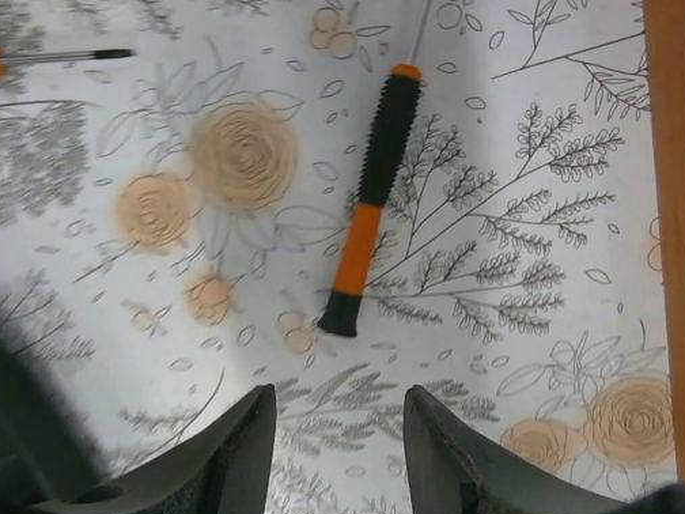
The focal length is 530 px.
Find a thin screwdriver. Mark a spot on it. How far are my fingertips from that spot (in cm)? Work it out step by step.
Where the fingertips would meet: pixel (338, 399), depth ≈ 14.9 cm
Thin screwdriver: pixel (400, 95), depth ≈ 17.5 cm
Forward = object depth - fingertip depth = 17.5 - 14.9 = 2.6 cm
Right of the fingertips ≈ 2.0 cm
Down from the fingertips ≈ -9.7 cm
Straight-line distance = sqrt(forward^2 + right^2 + down^2) = sqrt(2.6^2 + 2.0^2 + (-9.7)^2) = 10.2 cm
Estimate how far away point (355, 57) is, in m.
0.182
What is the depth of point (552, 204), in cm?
18.9
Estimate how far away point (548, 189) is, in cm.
18.8
